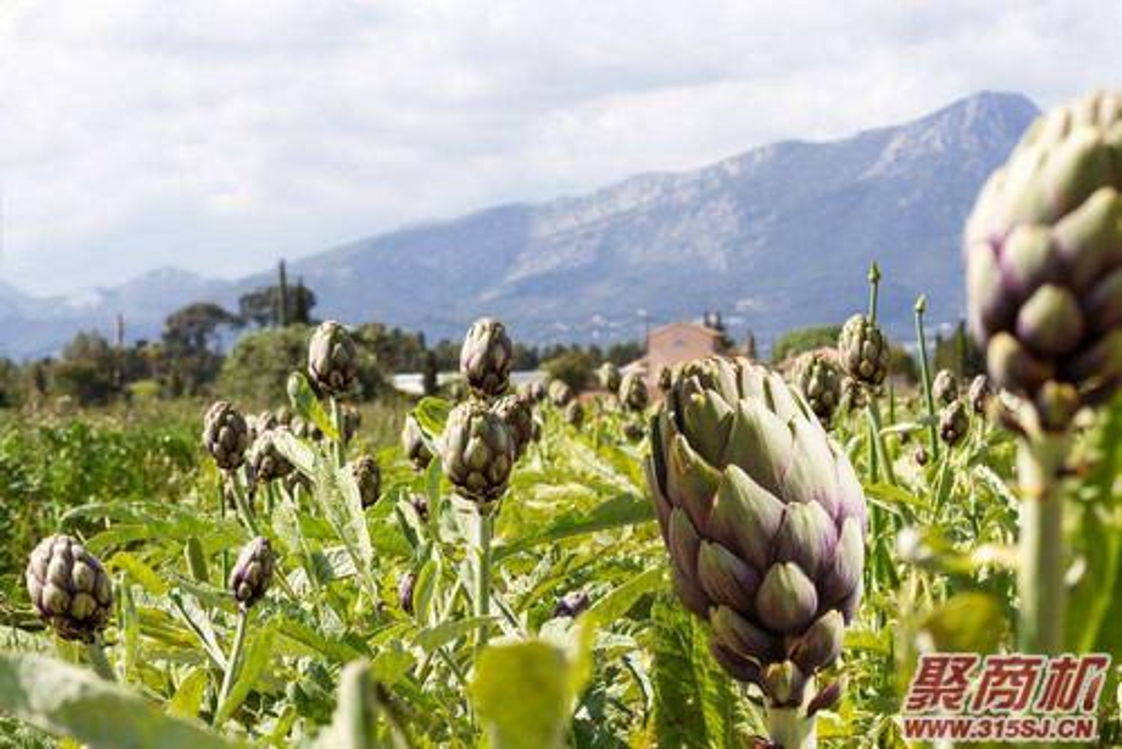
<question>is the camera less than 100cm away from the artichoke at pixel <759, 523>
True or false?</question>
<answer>True</answer>
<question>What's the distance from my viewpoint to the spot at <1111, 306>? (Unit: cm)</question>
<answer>Somewhere near 52.1cm.</answer>
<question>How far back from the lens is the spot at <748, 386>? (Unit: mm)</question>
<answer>About 741mm from the camera.</answer>
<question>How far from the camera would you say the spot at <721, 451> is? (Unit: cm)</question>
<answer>About 71.9cm.</answer>
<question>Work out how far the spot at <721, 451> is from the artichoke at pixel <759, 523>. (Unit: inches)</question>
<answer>It comes to 1.5in.</answer>
